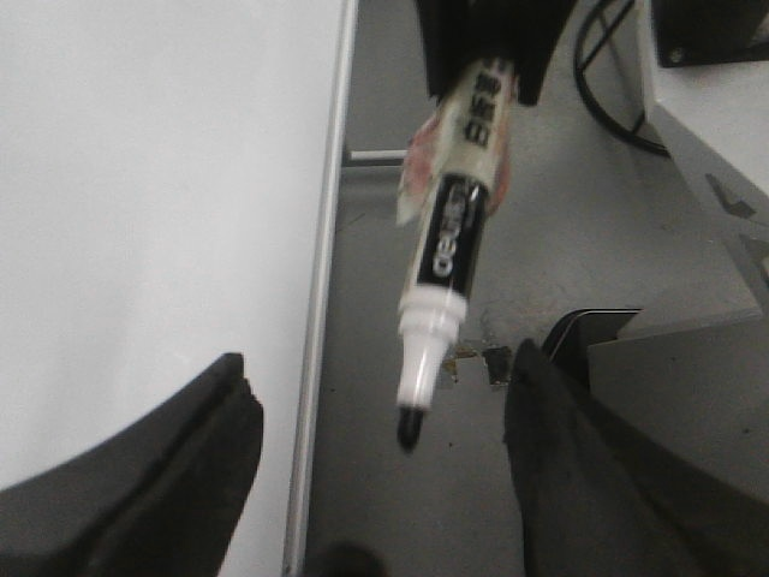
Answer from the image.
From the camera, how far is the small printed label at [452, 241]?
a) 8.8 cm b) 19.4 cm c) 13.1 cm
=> c)
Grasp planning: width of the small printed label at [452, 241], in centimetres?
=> 1.2 cm
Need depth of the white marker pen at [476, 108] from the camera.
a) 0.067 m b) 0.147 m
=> b)
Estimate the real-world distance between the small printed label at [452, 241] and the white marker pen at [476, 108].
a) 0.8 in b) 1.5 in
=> b)
